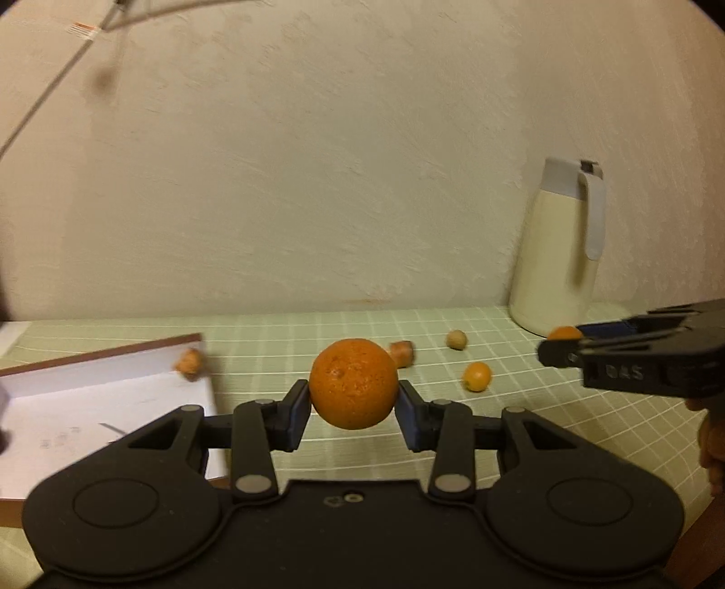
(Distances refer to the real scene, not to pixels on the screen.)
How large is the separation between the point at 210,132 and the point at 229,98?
5.5cm

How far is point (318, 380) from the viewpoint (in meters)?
0.14

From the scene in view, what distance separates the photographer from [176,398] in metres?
0.33

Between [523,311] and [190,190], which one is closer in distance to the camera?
[190,190]

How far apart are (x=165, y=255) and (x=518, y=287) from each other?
559 millimetres

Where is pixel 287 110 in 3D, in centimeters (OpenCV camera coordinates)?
(-9.5, -27.1, 40.3)

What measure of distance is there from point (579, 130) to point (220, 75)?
60.3cm

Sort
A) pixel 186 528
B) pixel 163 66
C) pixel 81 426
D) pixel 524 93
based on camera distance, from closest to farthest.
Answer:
pixel 186 528, pixel 81 426, pixel 163 66, pixel 524 93

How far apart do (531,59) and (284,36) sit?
39.6 cm

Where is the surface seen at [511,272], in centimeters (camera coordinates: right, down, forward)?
(27.9, -6.3, 56.2)

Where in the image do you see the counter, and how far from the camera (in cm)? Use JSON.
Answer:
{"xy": [344, 325], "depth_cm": 48.6}

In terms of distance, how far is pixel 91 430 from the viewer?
0.844 ft

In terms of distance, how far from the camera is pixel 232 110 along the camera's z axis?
39.0 centimetres

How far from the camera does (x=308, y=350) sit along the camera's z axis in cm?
42.7

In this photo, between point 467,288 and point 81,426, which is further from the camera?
point 467,288

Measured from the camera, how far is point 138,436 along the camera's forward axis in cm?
7.3

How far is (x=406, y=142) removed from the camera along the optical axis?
445 millimetres

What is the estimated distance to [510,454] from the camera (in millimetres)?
77

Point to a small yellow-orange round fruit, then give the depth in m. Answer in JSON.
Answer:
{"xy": [477, 375], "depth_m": 0.351}
